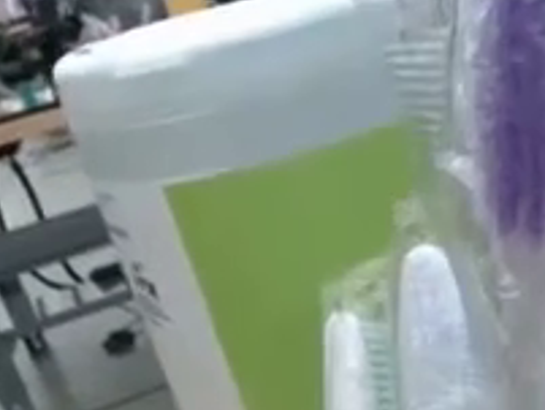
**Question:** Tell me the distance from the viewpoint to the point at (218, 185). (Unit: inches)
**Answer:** approx. 8.6 in

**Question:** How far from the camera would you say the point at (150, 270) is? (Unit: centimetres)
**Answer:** approx. 24.3 cm

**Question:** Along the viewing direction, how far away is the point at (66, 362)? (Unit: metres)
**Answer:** approx. 3.120 m

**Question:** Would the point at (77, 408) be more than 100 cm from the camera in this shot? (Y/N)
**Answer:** Y

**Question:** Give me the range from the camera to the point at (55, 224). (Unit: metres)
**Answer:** approx. 2.630 m

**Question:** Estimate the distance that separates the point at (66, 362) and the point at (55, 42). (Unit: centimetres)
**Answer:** approx. 108.9 cm

